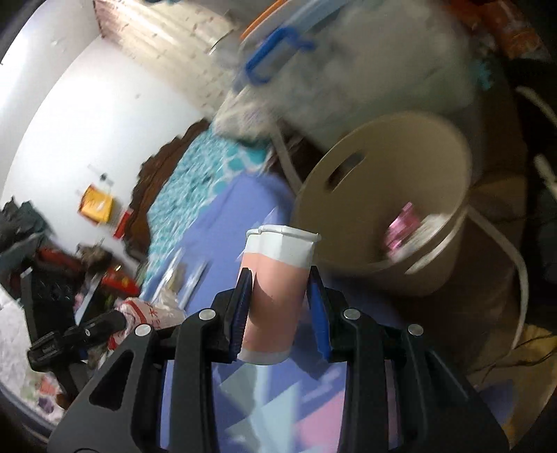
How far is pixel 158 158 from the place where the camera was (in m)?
2.02

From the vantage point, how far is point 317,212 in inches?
11.42

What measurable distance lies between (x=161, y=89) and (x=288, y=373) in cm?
277.5

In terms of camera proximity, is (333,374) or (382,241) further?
(382,241)

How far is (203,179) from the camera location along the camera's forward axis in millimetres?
1199

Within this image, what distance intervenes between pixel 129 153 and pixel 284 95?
7.633ft

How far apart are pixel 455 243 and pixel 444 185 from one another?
104 mm

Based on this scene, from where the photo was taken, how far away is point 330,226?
29.6cm

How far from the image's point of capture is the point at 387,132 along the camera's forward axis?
0.24 m

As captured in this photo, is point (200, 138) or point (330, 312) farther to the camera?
point (200, 138)

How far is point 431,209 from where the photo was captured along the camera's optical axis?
0.844 ft

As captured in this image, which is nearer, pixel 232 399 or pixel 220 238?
pixel 232 399

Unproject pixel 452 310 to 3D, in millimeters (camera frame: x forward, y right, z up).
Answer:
(207, 244, -122)

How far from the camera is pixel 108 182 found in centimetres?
181.4

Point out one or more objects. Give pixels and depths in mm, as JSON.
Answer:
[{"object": "beige bin", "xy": [386, 194], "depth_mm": 305}]

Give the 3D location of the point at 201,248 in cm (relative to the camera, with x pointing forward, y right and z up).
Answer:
(49.5, -18.8, -6.0)

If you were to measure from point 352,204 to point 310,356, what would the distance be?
9.33 inches

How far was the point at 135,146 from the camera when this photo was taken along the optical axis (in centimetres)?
189.6
